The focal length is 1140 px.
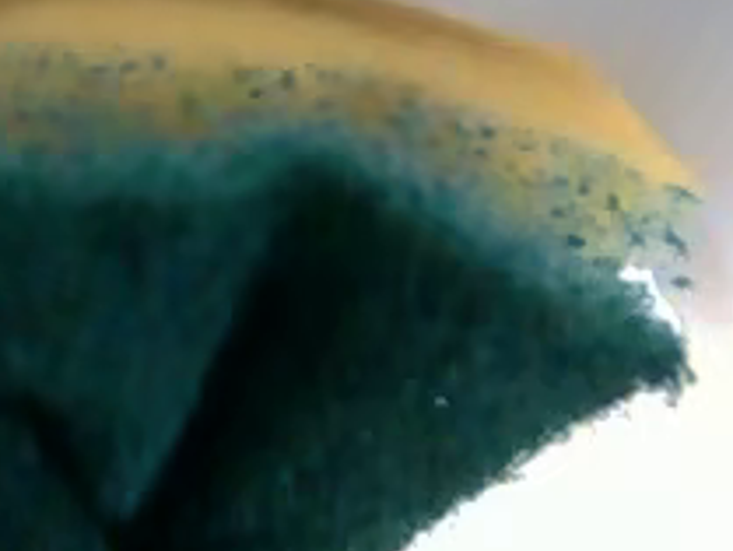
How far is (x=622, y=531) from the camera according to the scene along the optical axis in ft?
0.415

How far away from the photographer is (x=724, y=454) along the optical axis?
12.9 cm

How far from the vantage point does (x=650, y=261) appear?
11.4 cm

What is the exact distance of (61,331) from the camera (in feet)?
0.270

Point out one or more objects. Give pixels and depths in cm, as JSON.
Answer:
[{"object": "green-and-yellow sponge", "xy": [54, 366], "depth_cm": 8.3}]

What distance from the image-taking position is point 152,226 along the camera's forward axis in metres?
0.083

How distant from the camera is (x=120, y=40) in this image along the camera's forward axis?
81mm

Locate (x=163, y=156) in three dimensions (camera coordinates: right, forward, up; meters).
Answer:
(-0.015, 0.082, 0.009)

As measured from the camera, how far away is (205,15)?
0.085m

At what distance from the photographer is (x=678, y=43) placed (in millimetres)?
110

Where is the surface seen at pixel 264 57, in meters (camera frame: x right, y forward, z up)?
(-0.008, 0.087, 0.017)
